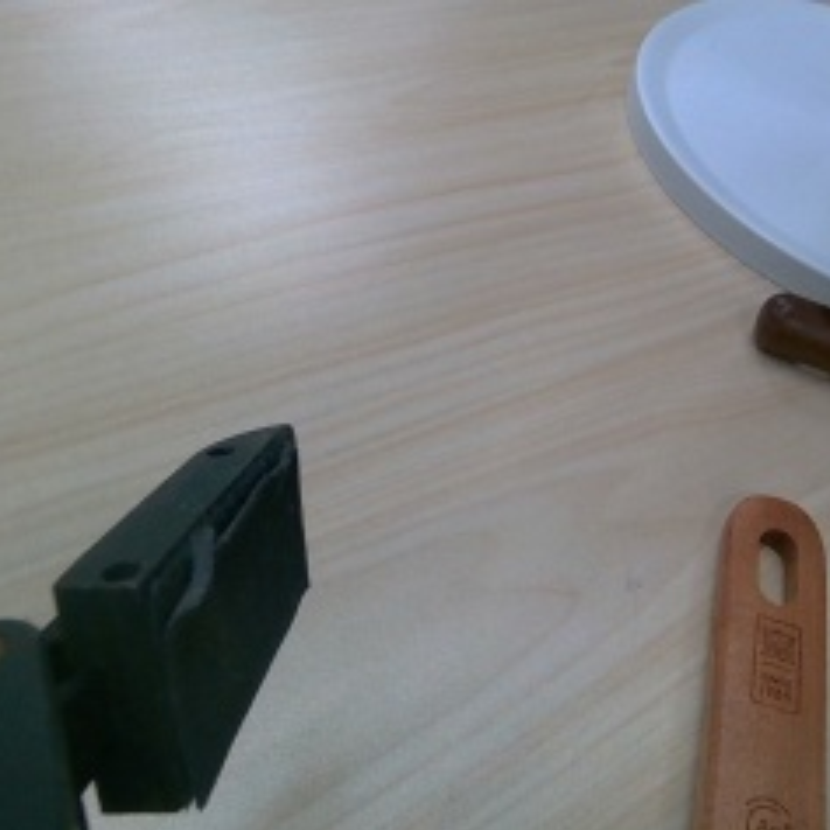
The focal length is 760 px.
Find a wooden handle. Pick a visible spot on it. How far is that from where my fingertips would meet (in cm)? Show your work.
Where the fingertips would meet: at (576, 470), depth: about 11.4 cm
Wooden handle: at (761, 789), depth: about 14.9 cm
Forward = object depth - fingertip depth = 14.9 - 11.4 = 3.5 cm
Right of the fingertips: about 4.0 cm
Down from the fingertips: about 6.5 cm
Total distance = sqrt(forward^2 + right^2 + down^2) = sqrt(3.5^2 + 4.0^2 + 6.5^2) = 8.4 cm
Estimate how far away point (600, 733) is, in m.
0.158
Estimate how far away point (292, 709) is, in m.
0.150
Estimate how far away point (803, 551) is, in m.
0.183
